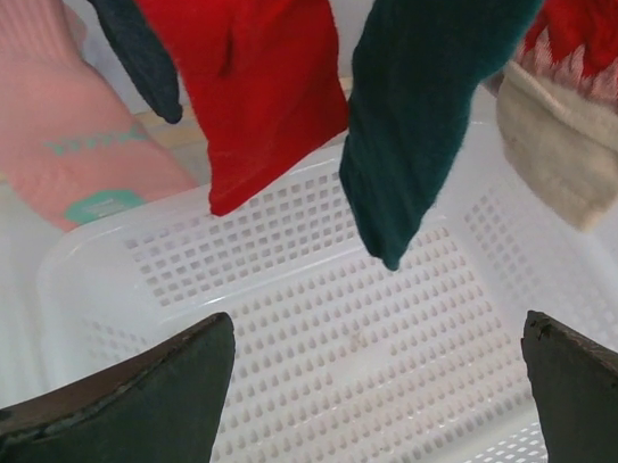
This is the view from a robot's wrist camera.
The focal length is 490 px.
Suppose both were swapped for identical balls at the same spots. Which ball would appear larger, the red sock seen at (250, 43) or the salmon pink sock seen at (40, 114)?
the red sock
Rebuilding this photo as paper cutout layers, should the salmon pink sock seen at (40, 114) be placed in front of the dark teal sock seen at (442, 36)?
no
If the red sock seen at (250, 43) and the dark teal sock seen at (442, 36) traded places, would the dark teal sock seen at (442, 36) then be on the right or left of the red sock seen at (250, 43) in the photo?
left
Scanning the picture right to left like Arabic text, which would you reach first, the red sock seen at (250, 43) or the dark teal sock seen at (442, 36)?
the dark teal sock
